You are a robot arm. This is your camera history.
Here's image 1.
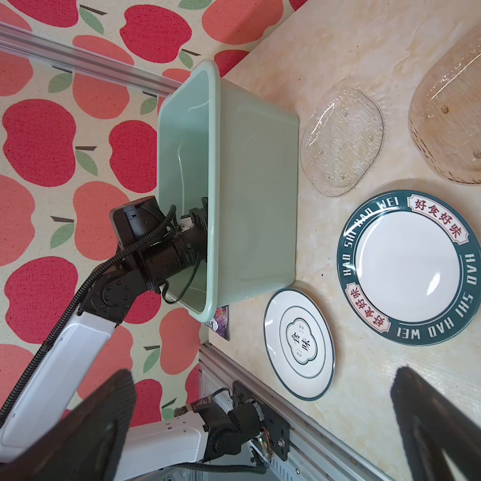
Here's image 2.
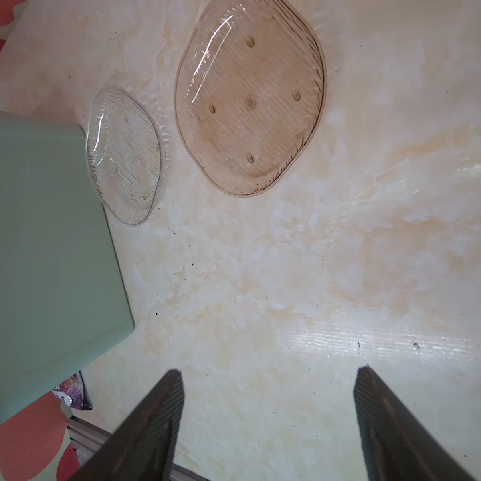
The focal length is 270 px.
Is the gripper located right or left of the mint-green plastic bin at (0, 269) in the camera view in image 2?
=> Right.
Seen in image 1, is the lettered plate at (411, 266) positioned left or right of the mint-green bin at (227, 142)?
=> Right.
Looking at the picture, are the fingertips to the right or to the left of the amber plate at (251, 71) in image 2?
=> Right.
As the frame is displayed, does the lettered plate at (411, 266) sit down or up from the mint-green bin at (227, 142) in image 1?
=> Down.
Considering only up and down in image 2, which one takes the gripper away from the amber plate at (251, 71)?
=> Down.
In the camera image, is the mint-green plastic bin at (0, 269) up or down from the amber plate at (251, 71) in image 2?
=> Down.
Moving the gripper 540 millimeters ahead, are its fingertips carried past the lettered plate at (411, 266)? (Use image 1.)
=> Yes.
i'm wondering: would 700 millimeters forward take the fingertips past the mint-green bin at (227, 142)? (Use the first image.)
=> Yes.
